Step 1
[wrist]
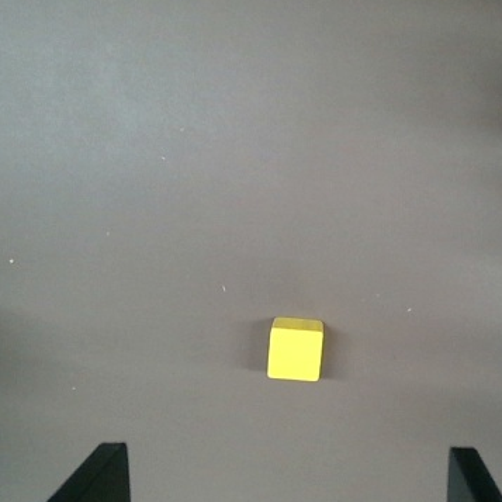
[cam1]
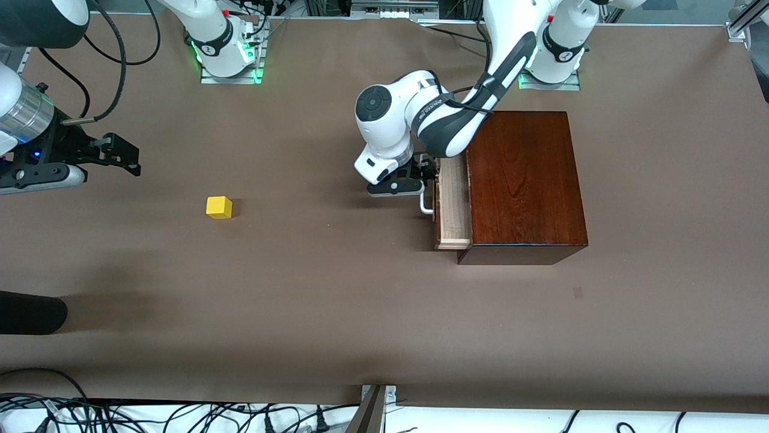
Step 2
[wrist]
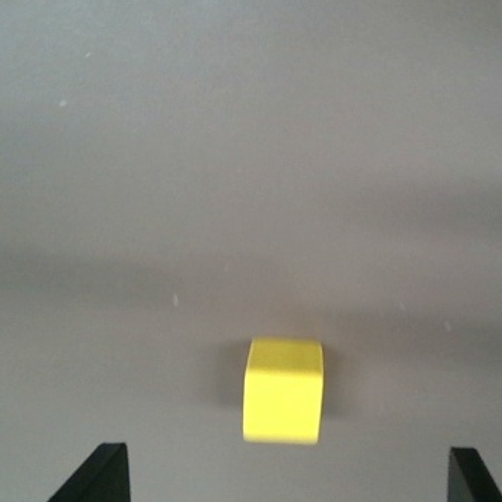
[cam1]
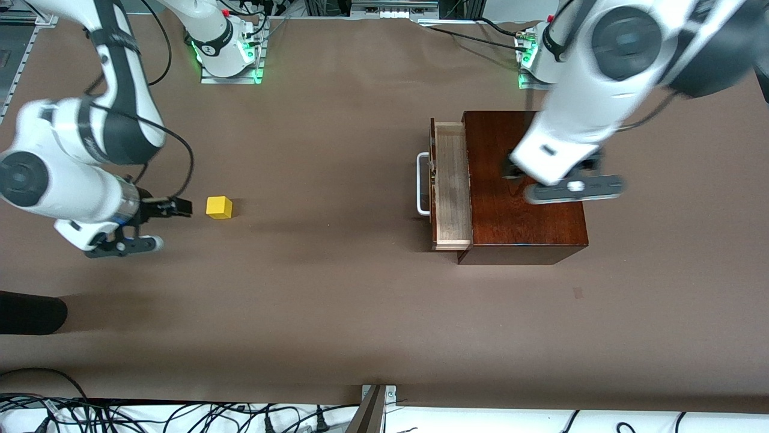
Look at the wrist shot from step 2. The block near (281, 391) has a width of 5 centimeters.
